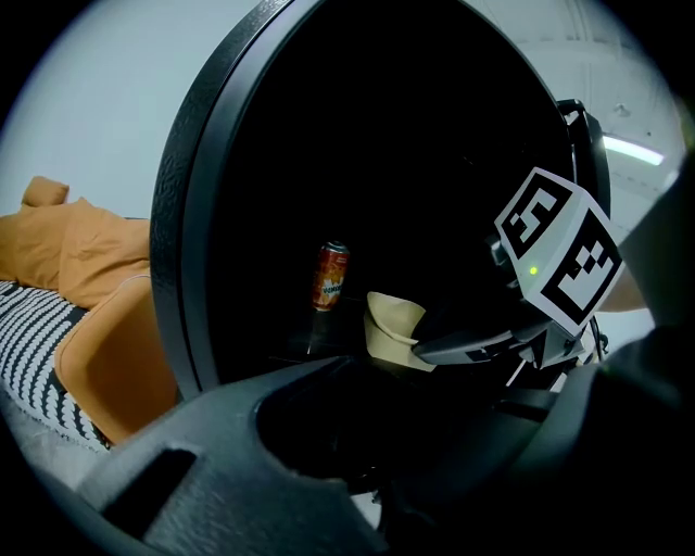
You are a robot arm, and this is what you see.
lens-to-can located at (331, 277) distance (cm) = 26.2
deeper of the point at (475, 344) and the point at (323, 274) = point at (323, 274)
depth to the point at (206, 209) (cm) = 4.4
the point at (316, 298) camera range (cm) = 27.0
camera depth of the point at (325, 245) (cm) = 25.7
